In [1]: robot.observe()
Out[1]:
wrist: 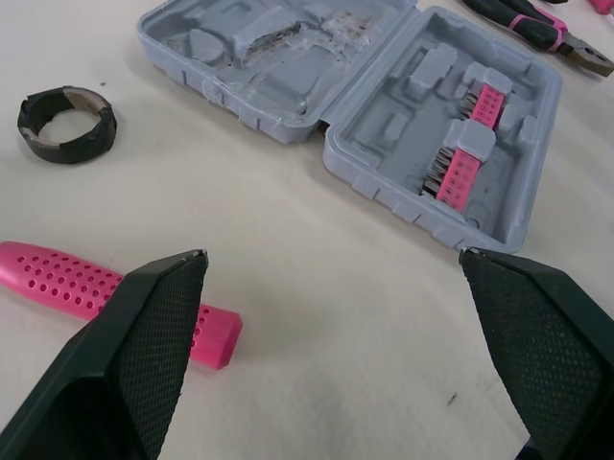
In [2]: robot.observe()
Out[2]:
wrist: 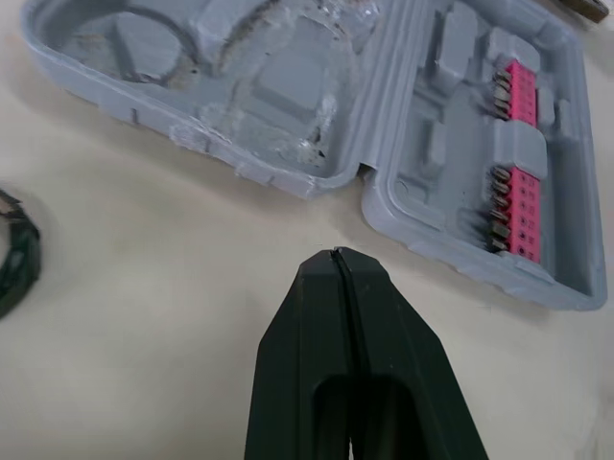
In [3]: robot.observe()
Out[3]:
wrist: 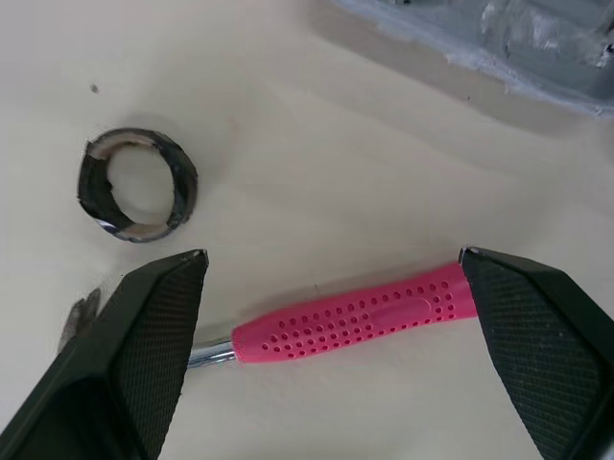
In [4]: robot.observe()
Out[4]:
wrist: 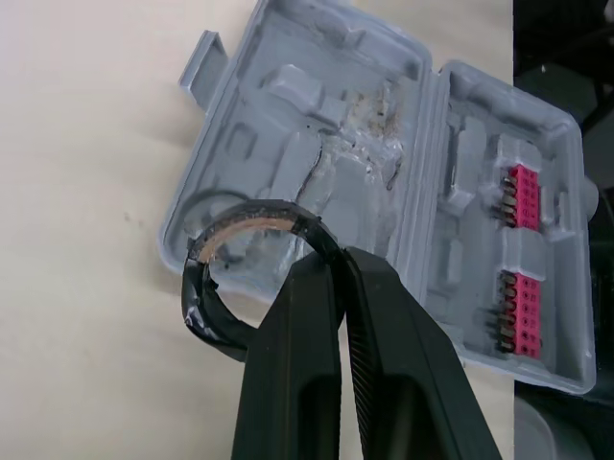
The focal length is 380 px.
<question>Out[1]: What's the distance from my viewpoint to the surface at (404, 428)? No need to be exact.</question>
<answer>around 16 cm</answer>
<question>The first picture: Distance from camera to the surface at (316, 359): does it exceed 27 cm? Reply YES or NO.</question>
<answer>NO</answer>
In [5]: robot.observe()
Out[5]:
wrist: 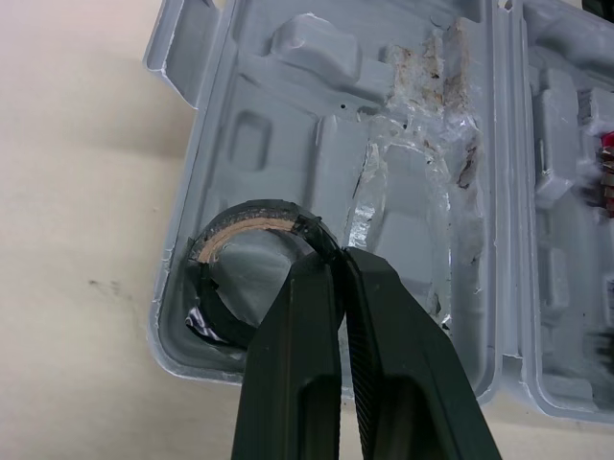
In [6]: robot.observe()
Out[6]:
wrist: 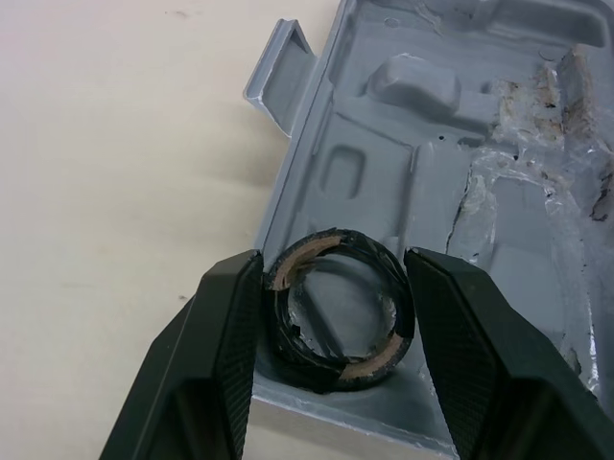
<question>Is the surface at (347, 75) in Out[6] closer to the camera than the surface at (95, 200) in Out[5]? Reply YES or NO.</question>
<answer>NO</answer>
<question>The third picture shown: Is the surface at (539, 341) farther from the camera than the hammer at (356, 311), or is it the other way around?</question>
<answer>the hammer at (356, 311)</answer>
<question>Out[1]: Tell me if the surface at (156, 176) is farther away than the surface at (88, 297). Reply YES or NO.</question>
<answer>YES</answer>
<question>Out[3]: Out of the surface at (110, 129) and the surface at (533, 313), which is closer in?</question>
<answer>the surface at (533, 313)</answer>
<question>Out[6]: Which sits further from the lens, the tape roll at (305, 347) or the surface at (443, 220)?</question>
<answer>the surface at (443, 220)</answer>
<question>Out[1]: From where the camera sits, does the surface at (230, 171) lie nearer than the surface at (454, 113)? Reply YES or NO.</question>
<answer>YES</answer>
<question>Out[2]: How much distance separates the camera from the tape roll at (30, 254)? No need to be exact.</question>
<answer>around 12 cm</answer>
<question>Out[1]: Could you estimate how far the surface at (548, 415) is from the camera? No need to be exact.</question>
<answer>around 7 cm</answer>
